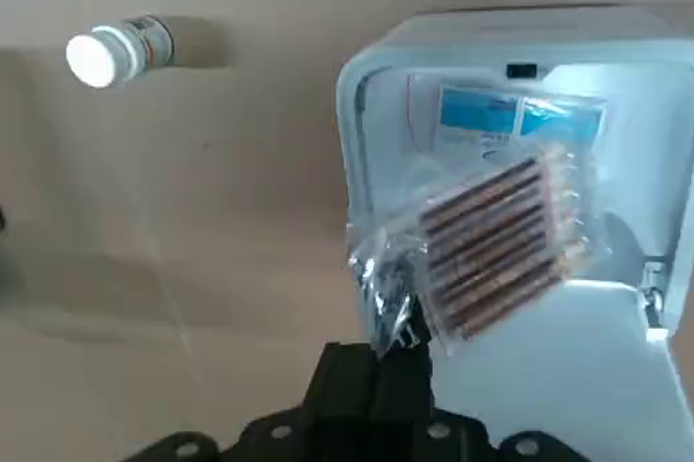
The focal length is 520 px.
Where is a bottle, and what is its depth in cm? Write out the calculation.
Position in the image: (123, 50)
Opposite edges: (72, 69), (167, 31)
Span in the image = √((167 - 72)² + (69 - 31)²) = 102 px
Physical span ≈ 6.2 cm
Distance from the camera = focal length × physical span / span in the image = 520 × 6.2 / 102 = 31.6 cm
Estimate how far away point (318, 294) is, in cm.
42.7
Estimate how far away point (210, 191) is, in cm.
39.6
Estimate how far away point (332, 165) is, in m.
0.366
